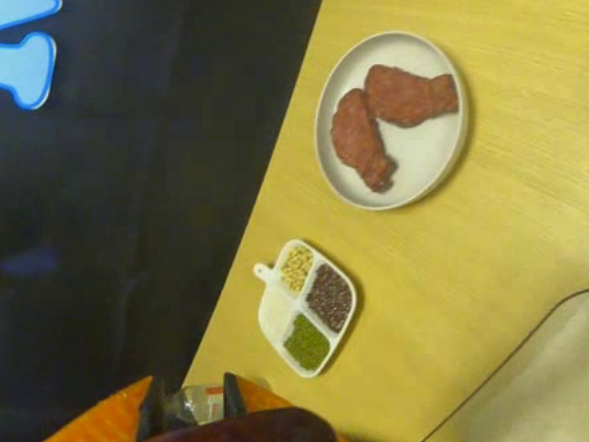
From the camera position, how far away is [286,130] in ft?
2.00

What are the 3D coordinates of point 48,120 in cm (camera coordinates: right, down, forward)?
(-32.7, -15.6, 49.4)

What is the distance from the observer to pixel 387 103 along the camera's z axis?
1.413 feet

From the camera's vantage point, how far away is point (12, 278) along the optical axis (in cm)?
55.0

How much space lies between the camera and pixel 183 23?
20.93 inches

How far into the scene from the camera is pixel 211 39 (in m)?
0.56

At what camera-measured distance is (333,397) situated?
1.585ft

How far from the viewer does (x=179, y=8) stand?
1.705 feet

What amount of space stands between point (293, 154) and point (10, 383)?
679 mm

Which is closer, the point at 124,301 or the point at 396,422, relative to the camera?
the point at 396,422

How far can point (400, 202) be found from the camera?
0.42 metres

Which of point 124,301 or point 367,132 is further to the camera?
point 124,301

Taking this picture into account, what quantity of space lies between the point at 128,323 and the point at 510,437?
62.4 cm

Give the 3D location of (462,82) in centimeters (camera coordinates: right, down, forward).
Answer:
(17.1, -14.7, 37.6)

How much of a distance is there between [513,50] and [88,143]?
1.767 feet

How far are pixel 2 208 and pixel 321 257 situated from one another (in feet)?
1.47

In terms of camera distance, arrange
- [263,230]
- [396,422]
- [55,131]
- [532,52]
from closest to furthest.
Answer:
[532,52] → [396,422] → [55,131] → [263,230]

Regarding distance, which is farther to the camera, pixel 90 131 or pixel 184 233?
pixel 184 233

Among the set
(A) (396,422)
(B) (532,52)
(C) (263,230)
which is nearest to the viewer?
(B) (532,52)

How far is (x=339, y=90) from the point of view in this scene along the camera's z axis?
48.0cm

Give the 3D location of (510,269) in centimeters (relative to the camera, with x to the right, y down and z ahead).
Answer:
(19.0, 4.7, 33.5)

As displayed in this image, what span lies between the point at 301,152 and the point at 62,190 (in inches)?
13.57

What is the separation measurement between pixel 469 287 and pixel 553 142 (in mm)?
161
